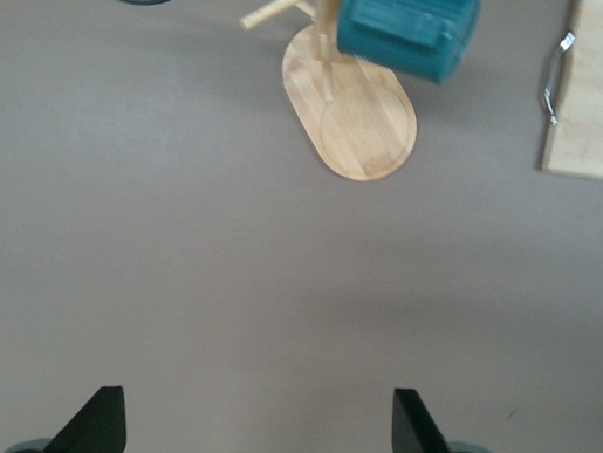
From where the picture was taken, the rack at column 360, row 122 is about 61.0 centimeters away.
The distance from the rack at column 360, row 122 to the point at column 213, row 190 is 21.7 centimeters.
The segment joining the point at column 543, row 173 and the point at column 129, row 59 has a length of 58.2 centimeters.
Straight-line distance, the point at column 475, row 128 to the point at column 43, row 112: 58.4 centimeters.
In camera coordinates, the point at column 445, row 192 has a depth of 63.3 centimeters.
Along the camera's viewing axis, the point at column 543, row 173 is 63.4 centimeters out.
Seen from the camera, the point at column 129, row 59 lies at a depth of 60.1 centimeters.
